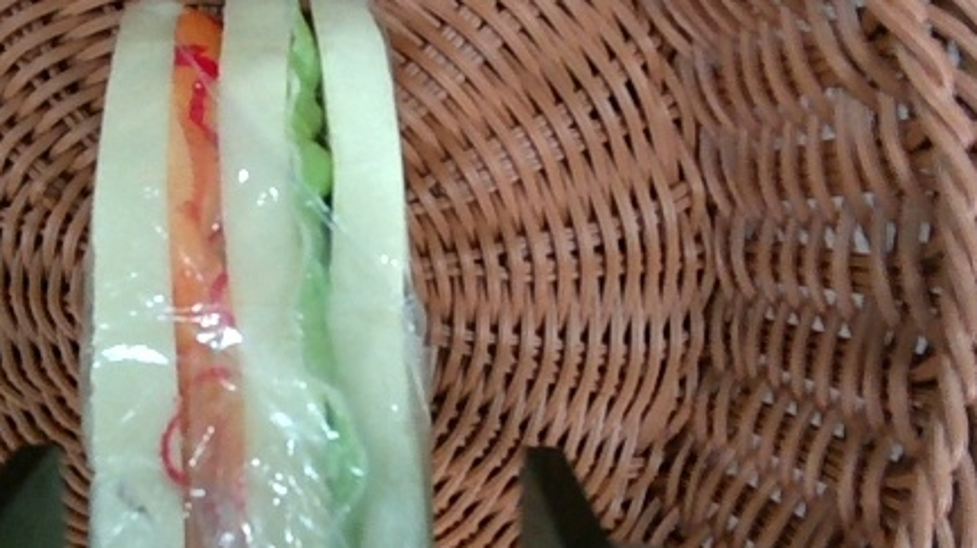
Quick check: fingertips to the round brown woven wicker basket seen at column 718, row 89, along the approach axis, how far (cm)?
1.9 centimeters
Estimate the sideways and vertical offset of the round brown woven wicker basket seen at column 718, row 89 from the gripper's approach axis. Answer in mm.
right by 82 millimeters, then up by 70 millimeters
